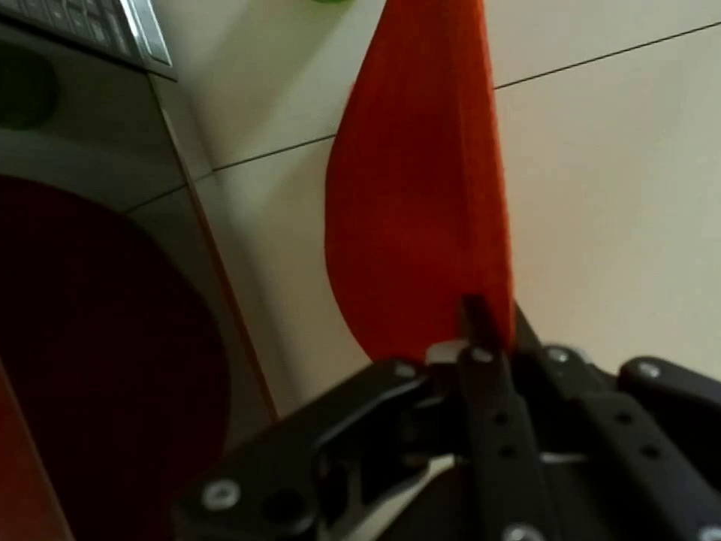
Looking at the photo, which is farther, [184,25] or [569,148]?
[184,25]

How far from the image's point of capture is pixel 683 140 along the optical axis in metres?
0.388

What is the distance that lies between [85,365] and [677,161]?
39.8 centimetres

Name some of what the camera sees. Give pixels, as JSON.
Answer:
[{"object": "mat", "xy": [404, 218]}]

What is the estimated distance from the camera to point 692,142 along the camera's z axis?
38.7 centimetres

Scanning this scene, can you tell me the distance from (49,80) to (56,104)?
13 millimetres

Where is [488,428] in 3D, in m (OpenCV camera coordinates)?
(0.022, 0.027, 0.093)

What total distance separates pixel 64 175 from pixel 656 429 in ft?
0.900

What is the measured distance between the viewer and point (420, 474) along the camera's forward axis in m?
0.122

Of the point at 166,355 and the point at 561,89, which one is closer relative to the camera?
the point at 166,355

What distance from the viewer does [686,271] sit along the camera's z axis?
40.0 cm

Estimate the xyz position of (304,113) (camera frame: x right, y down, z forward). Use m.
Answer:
(-0.043, -0.123, 0.434)

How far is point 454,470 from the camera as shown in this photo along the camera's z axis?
3.68 inches

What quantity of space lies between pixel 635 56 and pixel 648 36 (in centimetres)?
1.5

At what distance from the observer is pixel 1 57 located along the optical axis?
0.846 feet

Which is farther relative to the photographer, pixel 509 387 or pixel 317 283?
pixel 317 283

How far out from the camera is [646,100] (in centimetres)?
39.0

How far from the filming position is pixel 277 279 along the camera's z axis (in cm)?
45.8
